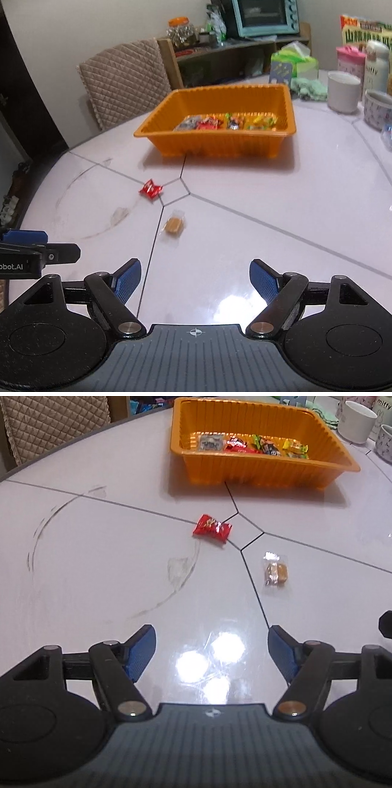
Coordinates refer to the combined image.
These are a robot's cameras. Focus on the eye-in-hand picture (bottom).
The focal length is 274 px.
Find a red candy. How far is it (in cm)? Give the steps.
Pixel: (212, 527)
Opposite edges: (197, 524), (229, 535)
Span in pixels = sqrt((229 - 197)^2 + (535 - 524)^2) = 34 px
True span: about 4.2 cm
Depth = focal length * true span / span in pixels = 274 * 4.2 / 34 = 33.8 cm
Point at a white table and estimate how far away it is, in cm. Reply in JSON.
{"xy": [73, 559], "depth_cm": 29.3}
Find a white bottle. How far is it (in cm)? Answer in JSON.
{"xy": [388, 400], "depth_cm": 48.2}
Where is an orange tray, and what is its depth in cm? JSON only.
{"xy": [337, 446], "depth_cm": 38.6}
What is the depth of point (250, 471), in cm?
36.6
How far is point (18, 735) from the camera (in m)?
0.041
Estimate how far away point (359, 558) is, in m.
0.332
